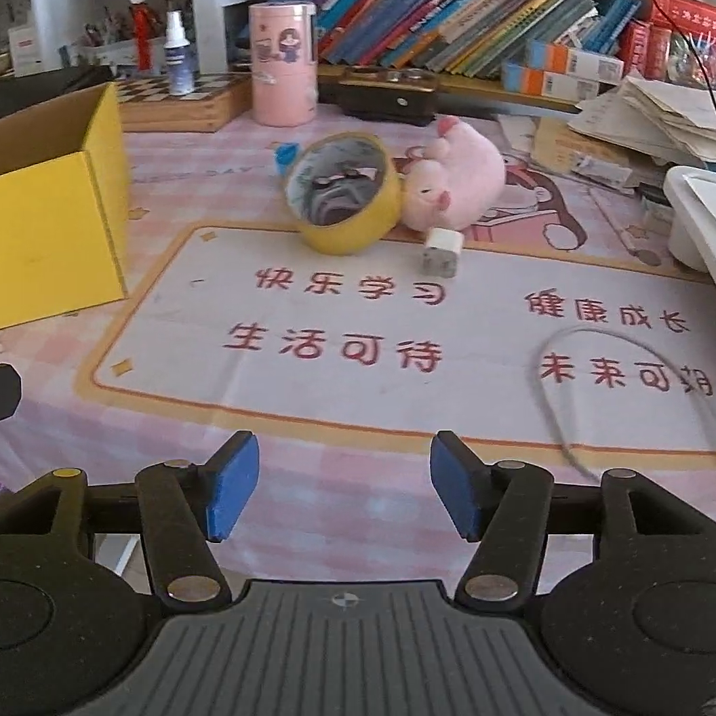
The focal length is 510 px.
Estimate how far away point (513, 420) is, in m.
0.270
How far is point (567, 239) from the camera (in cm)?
41.5
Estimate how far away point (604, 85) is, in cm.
62.4
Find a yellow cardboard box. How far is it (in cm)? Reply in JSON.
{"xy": [0, 224], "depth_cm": 27.7}
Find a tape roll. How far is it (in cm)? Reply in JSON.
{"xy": [358, 150], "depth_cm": 38.6}
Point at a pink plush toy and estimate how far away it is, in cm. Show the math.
Location: (460, 175)
Endpoints: (415, 161), (489, 207)
Size in the image = sqrt((489 - 415)^2 + (207 - 161)^2) = 87 px
Physical size ≈ 7.0 cm
Distance = focal length * physical size / size in the image = 510 * 7.0 / 87 = 41.0 cm
